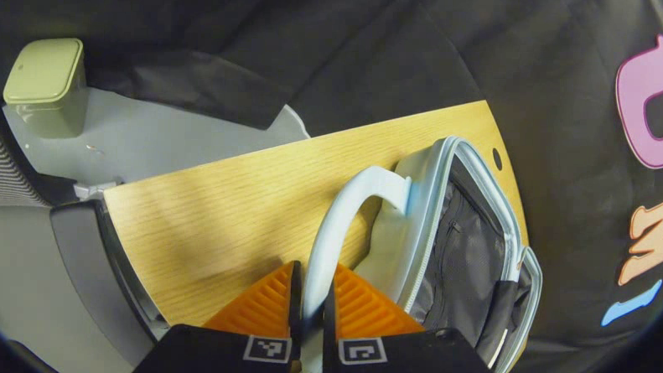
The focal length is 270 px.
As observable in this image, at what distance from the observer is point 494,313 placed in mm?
240

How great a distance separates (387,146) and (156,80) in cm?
68.2

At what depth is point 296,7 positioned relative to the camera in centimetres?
47.2

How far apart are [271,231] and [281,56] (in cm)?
65.0

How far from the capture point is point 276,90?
0.790 meters

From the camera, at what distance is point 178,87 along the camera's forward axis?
0.629 meters

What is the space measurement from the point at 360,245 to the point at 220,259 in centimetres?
10.2

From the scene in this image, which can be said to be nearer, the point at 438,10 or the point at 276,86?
the point at 438,10

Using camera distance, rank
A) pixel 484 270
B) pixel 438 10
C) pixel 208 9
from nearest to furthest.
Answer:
pixel 484 270, pixel 208 9, pixel 438 10

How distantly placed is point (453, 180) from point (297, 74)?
665 millimetres

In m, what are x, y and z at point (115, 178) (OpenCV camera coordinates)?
(-0.599, -0.007, 0.571)

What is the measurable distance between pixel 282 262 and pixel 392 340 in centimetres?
10.7

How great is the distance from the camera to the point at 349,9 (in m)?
0.524

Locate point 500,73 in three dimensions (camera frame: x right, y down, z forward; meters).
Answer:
(0.437, -0.308, 0.524)

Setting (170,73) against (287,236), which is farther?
(170,73)

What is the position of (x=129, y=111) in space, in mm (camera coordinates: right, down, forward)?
(-605, -236, 607)

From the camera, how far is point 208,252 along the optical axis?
0.138m

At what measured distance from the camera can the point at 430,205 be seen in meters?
0.162

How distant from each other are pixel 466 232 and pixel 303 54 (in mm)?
663

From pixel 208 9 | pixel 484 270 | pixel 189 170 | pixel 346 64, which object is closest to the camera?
pixel 189 170

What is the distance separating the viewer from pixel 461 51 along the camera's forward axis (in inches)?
22.04

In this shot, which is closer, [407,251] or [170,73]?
[407,251]

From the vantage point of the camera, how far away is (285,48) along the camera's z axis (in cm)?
61.2
